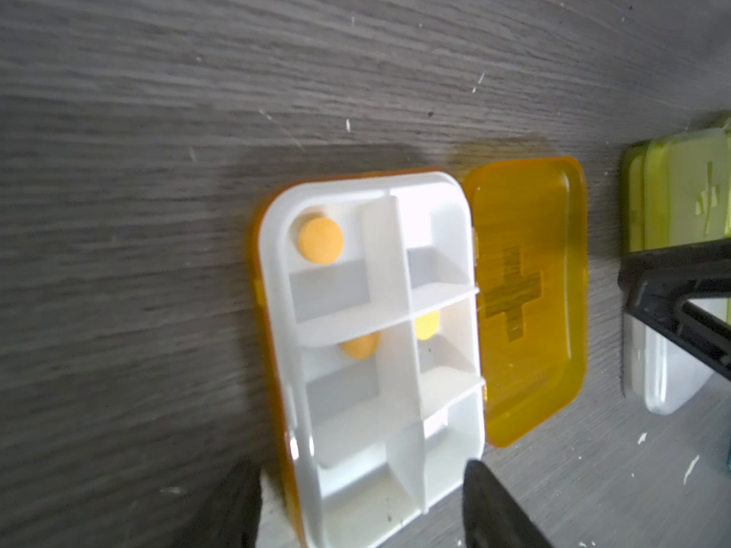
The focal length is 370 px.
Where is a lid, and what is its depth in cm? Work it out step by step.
Location: (524, 196)
Endpoints: (521, 160), (545, 419)
Size in pixels = √((545 - 521)² + (419 - 160)²) = 260 px
Physical size ≈ 10.1 cm
Depth = focal length · physical size / size in pixels = 370 · 10.1 / 260 = 14.4 cm
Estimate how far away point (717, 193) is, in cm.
20.7
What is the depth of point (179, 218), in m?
0.082
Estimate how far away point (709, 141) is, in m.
0.197
